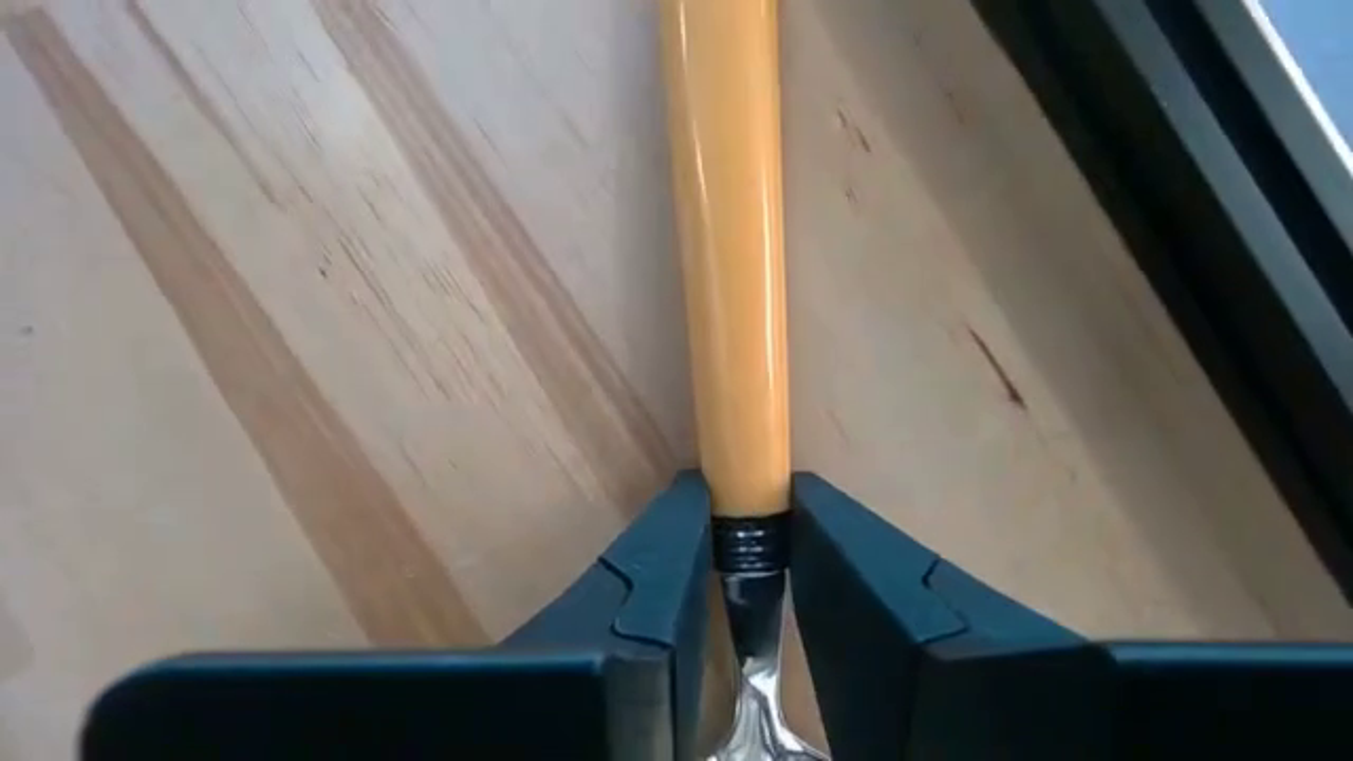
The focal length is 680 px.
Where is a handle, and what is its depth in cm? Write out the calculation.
Location: (711, 208)
Edge pixels: (683, 259), (782, 256)
Size in the image = √((782 − 683)² + (259 − 256)²) = 99 px
True size ≈ 1.4 cm
Depth = focal length × true size / size in the image = 680 × 1.4 / 99 = 9.6 cm
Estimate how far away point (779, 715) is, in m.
0.10
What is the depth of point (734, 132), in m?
0.09
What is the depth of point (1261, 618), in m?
0.10
